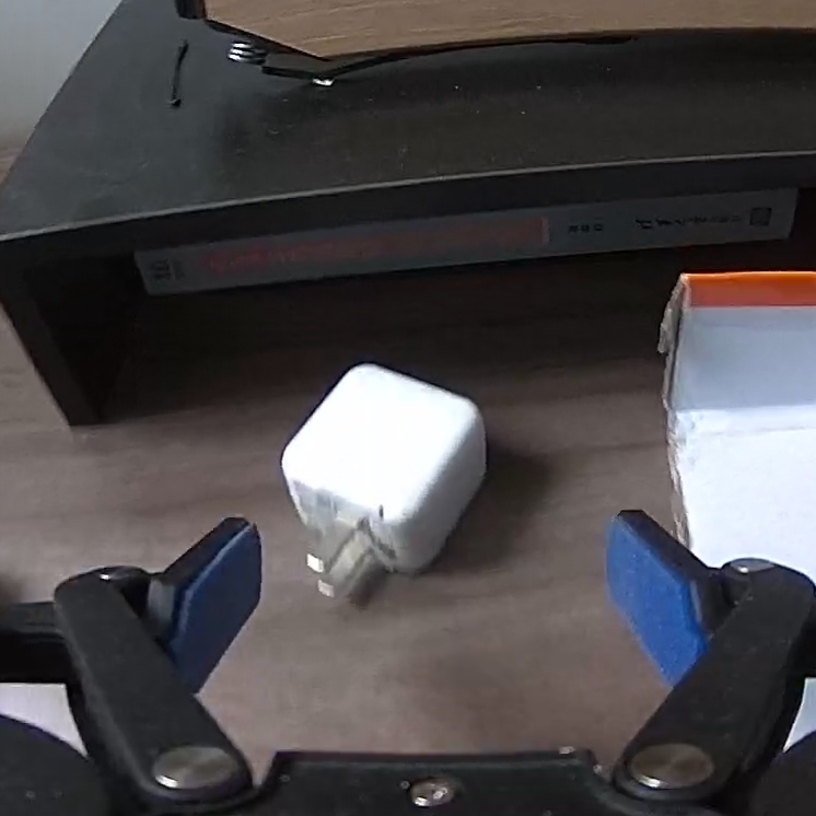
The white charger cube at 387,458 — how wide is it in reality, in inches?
Somewhere near 1.8in.
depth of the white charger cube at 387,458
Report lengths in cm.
19.4cm from the camera.
